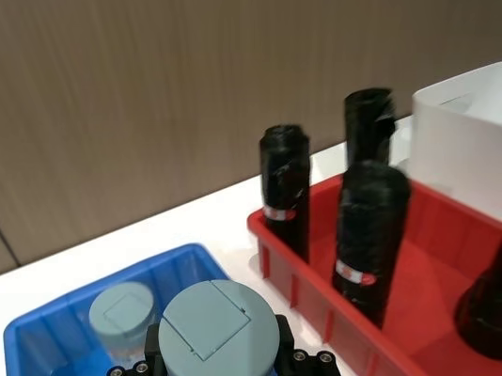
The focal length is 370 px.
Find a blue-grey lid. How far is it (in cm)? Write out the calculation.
Pixel: (218, 328)
Opposite edges: (160, 344), (278, 344)
Apparent span = 278 - 160 = 118 px
Actual span ≈ 4.9 cm
Distance = focal length · actual span / apparent span = 370 · 4.9 / 118 = 15.4 cm
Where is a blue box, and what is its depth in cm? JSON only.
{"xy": [57, 364], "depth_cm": 31.8}
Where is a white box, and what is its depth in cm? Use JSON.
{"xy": [448, 133], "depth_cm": 40.2}
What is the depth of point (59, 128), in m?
0.398
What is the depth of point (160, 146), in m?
0.464
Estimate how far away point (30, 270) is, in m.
0.448
